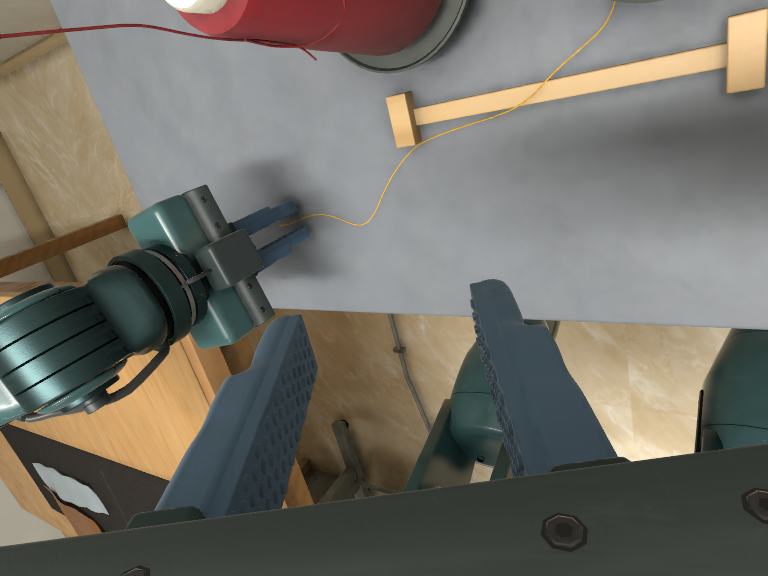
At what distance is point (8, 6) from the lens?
50.96 inches

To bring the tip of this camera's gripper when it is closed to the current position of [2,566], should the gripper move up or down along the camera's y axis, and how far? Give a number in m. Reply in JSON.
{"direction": "down", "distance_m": 0.025}

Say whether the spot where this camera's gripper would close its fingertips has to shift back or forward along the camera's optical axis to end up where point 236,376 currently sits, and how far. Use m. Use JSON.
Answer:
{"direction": "back", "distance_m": 0.029}

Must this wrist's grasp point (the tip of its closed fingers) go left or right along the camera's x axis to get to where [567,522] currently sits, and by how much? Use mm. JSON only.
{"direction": "right", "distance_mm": 18}

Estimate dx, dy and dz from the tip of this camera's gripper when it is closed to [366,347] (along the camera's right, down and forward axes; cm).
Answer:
(-6.1, 19.0, 156.9)

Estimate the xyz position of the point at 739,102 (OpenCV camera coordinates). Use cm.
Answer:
(18.8, -9.8, 26.8)

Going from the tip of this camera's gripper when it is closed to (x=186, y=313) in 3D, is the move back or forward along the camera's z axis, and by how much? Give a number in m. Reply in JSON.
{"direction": "forward", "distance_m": 0.182}

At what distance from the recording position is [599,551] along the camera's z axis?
52mm

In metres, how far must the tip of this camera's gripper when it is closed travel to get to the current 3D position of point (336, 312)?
1.577

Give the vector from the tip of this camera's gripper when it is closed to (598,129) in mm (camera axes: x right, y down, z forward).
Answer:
(129, -108, 156)

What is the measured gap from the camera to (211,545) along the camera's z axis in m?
0.063

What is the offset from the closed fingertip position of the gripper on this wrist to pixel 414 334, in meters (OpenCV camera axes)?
(0.093, 0.134, 1.430)

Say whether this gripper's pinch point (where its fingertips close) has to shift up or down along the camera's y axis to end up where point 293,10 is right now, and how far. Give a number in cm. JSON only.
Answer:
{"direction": "up", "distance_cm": 13.0}

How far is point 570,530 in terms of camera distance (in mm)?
54

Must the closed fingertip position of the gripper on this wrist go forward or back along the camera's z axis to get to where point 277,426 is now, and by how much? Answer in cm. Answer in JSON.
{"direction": "back", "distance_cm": 3.7}

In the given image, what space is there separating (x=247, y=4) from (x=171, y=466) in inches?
37.13

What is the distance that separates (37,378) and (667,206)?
0.374m

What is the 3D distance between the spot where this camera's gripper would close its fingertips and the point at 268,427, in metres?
0.054

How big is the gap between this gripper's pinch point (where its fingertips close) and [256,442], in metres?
0.060

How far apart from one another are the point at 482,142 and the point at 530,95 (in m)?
0.045
